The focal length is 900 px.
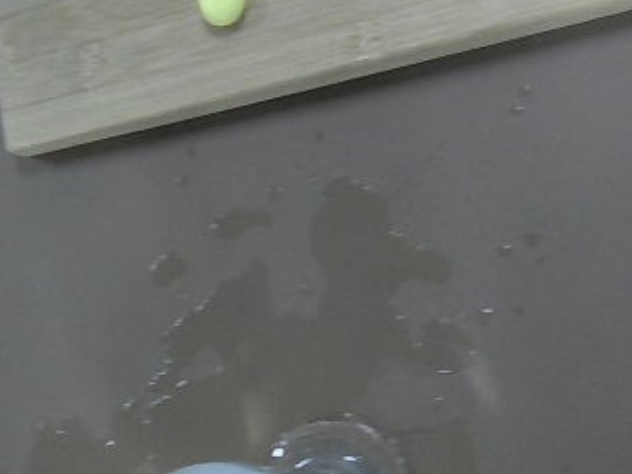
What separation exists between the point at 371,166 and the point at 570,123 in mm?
88

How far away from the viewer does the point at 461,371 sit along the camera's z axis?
39.7 cm

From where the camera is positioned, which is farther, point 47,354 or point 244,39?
point 47,354

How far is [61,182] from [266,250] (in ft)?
0.38

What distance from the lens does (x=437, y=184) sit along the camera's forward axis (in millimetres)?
406

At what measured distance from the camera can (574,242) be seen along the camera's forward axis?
0.39 m

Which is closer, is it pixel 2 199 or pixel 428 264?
pixel 428 264

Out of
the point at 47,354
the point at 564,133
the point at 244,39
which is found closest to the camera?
the point at 564,133

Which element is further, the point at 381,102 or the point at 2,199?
the point at 2,199

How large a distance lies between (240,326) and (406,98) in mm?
131

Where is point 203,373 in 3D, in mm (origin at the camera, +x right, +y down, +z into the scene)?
(-54, 66, 433)

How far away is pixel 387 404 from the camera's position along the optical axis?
15.97 inches

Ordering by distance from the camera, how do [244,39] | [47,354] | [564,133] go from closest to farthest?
[564,133] → [244,39] → [47,354]

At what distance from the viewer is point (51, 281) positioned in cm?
46.0

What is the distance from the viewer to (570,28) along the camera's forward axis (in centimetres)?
39.4

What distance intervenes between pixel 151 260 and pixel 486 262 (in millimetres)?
163

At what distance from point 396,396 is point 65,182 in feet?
0.66

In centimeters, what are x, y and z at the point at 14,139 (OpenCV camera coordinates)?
(-14.9, -4.8, 45.2)

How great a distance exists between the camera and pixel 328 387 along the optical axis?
41.5 centimetres

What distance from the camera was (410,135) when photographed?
412 mm

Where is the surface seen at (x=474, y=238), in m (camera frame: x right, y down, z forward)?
(0.070, 0.001, 0.400)

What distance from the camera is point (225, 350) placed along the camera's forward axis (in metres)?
0.43

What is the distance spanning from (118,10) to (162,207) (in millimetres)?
95
